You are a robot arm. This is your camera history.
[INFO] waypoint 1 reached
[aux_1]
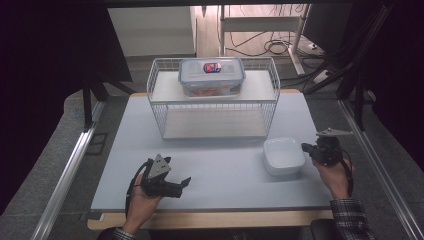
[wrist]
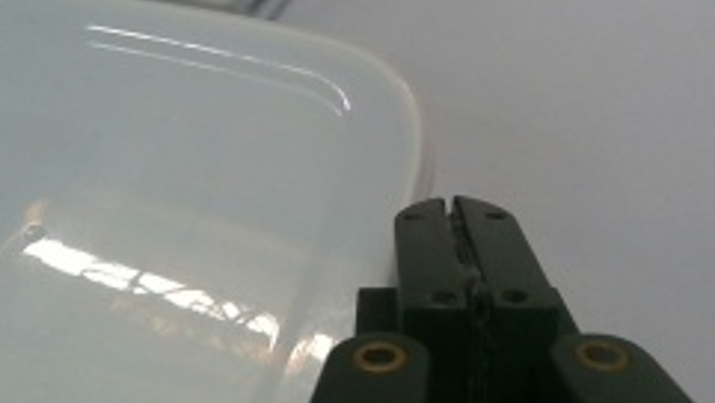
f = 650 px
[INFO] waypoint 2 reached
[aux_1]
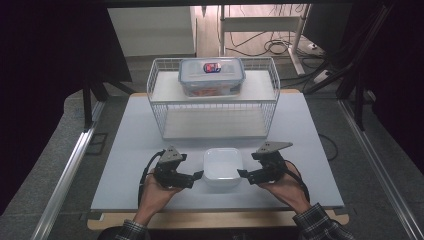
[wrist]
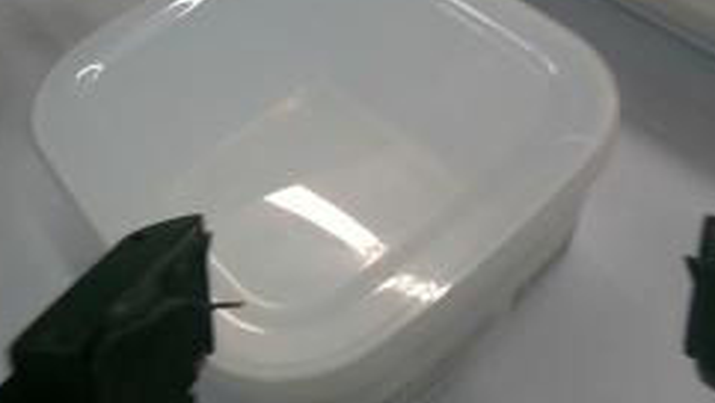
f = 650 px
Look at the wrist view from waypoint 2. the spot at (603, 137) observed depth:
13.5 cm.
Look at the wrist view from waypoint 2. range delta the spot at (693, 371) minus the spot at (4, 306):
-4.7 cm.
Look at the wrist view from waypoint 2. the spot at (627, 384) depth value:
16.8 cm.
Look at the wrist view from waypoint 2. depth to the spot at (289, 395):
11.7 cm.
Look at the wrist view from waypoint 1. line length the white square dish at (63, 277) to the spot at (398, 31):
13.0 cm.
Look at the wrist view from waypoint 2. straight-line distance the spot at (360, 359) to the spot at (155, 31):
11.1 cm.
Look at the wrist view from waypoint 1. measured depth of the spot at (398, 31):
22.0 cm.
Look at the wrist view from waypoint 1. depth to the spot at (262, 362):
16.7 cm.
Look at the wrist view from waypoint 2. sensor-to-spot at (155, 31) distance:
17.8 cm.
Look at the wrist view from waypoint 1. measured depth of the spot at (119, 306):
17.9 cm.
